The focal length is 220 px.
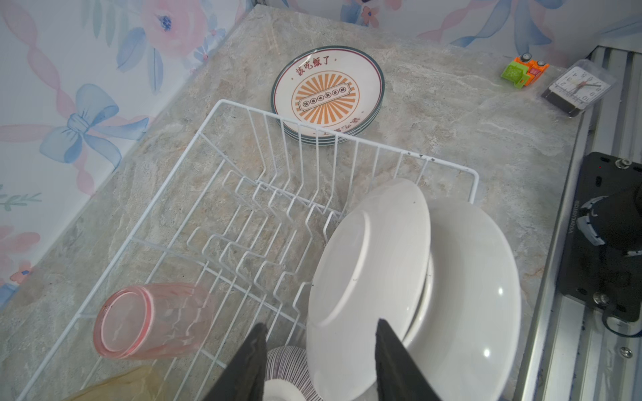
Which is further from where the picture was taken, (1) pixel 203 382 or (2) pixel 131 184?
(2) pixel 131 184

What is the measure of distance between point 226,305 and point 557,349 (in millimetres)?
409

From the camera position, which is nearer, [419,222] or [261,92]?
[419,222]

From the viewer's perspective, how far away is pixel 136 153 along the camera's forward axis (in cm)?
46.1

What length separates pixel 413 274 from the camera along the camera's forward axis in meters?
0.14

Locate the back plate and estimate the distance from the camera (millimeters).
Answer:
(479, 278), 142 millimeters

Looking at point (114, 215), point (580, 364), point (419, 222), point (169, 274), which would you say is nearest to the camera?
point (419, 222)

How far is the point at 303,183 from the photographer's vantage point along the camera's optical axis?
37.2 centimetres

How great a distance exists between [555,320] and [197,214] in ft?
1.68

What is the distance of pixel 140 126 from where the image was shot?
0.49 meters

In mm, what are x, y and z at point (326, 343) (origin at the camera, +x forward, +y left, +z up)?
(179, -8, -102)

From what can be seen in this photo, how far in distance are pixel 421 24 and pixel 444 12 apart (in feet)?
0.16

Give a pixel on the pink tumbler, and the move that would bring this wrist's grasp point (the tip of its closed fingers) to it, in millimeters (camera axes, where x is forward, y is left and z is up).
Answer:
[153, 320], offset (132, 163, -57)

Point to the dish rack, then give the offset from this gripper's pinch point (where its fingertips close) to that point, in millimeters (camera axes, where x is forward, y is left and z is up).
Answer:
(263, 242), offset (257, 81, -3)

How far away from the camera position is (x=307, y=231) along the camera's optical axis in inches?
13.66

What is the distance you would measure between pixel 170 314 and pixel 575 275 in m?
0.47

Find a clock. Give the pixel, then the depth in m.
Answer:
(578, 87), 0.333 m

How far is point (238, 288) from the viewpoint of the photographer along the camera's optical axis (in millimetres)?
324

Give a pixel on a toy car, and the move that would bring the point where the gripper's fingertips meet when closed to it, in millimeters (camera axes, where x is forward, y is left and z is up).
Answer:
(523, 71), offset (261, -328, 249)

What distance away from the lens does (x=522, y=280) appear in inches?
11.09

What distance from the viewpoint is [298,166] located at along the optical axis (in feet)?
1.28

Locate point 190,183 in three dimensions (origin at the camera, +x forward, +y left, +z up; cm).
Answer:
(41.4, 23.1, 3.8)
